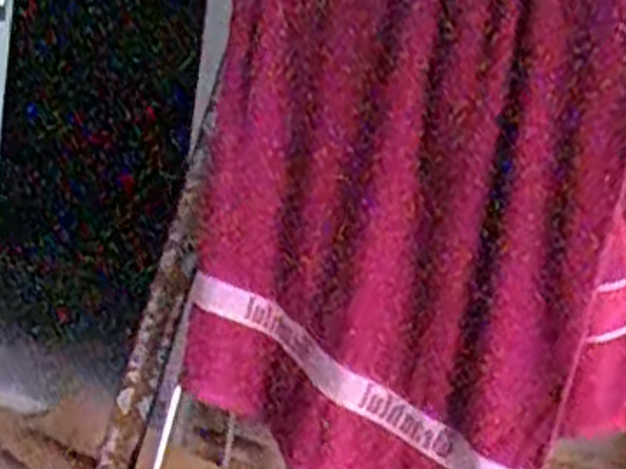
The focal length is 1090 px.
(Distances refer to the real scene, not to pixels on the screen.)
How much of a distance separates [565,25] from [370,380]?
496mm

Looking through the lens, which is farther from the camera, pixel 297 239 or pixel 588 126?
pixel 297 239

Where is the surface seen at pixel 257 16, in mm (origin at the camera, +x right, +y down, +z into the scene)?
(-79, -301, 1527)

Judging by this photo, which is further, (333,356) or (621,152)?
(333,356)

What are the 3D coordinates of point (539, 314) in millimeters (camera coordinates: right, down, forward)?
(268, 97, 1341)

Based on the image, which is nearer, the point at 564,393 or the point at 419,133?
the point at 564,393

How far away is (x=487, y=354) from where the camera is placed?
1.381 metres

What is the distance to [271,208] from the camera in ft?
5.310

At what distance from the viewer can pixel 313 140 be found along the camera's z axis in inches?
59.42

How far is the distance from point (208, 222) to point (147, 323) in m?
0.190

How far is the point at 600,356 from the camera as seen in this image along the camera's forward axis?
127.9 cm

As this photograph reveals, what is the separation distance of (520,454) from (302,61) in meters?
0.582

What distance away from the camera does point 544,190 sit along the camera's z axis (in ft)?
4.452

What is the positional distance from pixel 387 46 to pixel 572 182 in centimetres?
28.1

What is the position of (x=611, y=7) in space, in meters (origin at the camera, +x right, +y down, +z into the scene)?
(0.331, -0.253, 1.294)

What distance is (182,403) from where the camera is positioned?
5.535 feet

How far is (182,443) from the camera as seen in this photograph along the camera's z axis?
5.674 ft

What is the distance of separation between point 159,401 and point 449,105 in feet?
2.143

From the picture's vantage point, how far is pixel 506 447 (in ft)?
4.314

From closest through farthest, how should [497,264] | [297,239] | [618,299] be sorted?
1. [618,299]
2. [497,264]
3. [297,239]

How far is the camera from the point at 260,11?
1.514m

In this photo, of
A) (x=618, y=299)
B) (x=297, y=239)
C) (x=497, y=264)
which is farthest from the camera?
(x=297, y=239)

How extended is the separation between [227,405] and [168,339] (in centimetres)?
14.3
